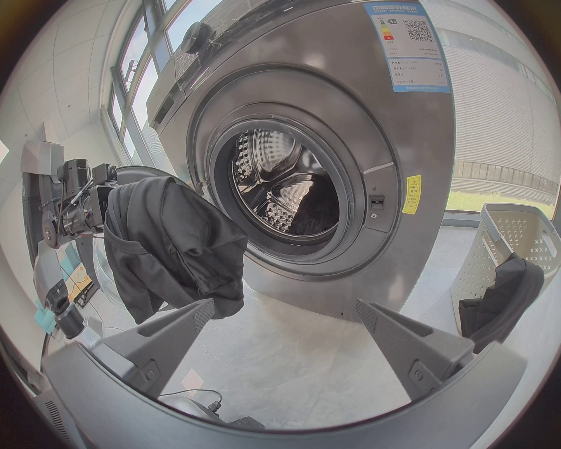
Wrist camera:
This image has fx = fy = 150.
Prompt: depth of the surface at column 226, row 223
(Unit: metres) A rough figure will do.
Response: Roughly 0.23 m from the viewpoint.

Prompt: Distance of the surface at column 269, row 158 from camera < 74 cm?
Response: yes

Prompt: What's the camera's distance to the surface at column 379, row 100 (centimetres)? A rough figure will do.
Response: I'd say 11 cm.

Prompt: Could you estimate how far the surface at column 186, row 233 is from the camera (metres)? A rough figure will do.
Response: Roughly 0.17 m.

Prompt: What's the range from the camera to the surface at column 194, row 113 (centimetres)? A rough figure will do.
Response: I'd say 23 cm.

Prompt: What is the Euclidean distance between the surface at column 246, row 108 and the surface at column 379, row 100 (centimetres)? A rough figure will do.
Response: Roughly 18 cm in a straight line.

